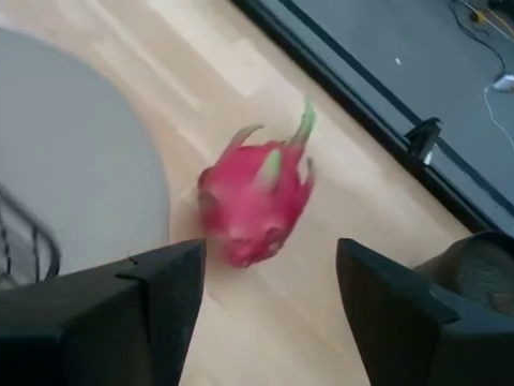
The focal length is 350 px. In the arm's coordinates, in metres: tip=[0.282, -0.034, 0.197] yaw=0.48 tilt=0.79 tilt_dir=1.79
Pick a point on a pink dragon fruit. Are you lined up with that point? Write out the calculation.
Pink dragon fruit: at (255, 204)
Going straight down, the gripper lands at: (193, 304)
Gap right in the image ≈ 0.035 m
Gap up in the image ≈ 0.069 m
Image right, in the arm's axes = (cos(yaw), sin(yaw)) = (cos(0.48), sin(0.48)) = (0.887, 0.462)
Image up, in the arm's axes = (-sin(yaw), cos(yaw)) = (-0.462, 0.887)
Move = gap right * image right + gap up * image up = 0.035 * (0.887, 0.462) + 0.069 * (-0.462, 0.887) = (-0.001, 0.077) m
New position = tip + move = (0.282, -0.034) + (-0.001, 0.077) = (0.281, 0.043) m
Length of the move = sqrt((-0.001)^2 + 0.077^2) = 0.077 m
Lined up (within 0.02 m)? 0.077 >= 0.02, so no
